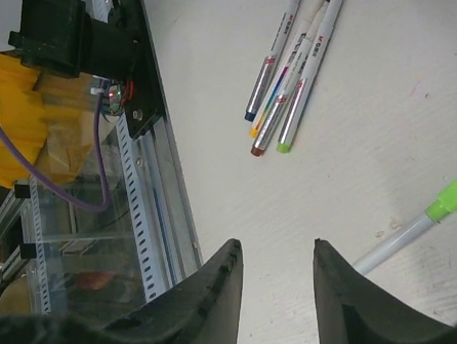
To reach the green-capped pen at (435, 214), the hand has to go right.
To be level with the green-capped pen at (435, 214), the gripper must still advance 0.06 metres.
